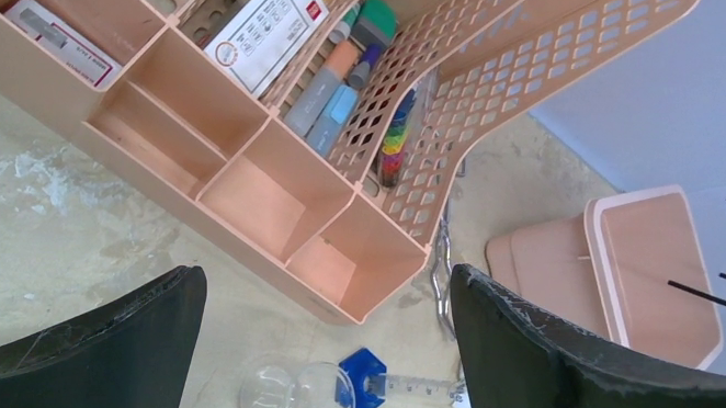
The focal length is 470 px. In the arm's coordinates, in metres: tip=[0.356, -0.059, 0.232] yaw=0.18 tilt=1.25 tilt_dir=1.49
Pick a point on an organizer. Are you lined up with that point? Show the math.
Organizer: at (202, 163)
Going straight down, the gripper lands at: (134, 317)
Gap right in the picture ≈ 0.018 m
Gap up in the picture ≈ 0.100 m
Picture right, in the arm's axes = (cos(yaw), sin(yaw)) = (cos(0.18), sin(0.18)) = (0.984, 0.179)
Picture up, in the arm's axes = (-sin(yaw), cos(yaw)) = (-0.179, 0.984)
Move = gap right × picture right + gap up × picture up = 0.018 × (0.984, 0.179) + 0.100 × (-0.179, 0.984) = (0.000, 0.102) m
New position = tip + move = (0.356, -0.059) + (0.000, 0.102) = (0.356, 0.043) m
Length of the move = √(0.000² + 0.102²) = 0.102 m
Lined up (within 0.02 m)? 0.102 ≥ 0.02, so no
